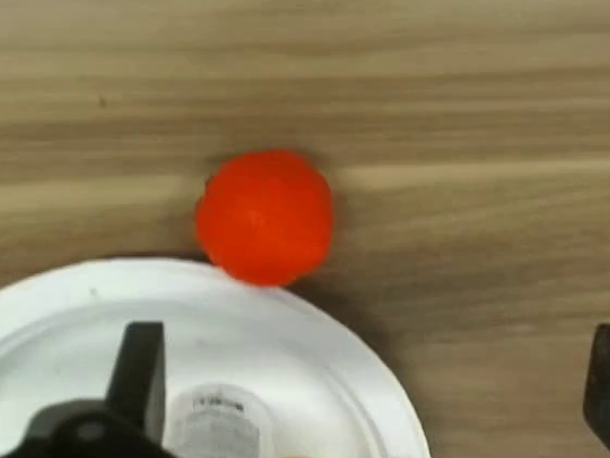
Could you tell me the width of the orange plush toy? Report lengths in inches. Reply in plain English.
Approximately 1.8 inches.
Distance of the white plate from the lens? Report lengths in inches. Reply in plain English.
It's 12.0 inches away.
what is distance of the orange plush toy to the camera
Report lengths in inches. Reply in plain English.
Depth: 9.6 inches.
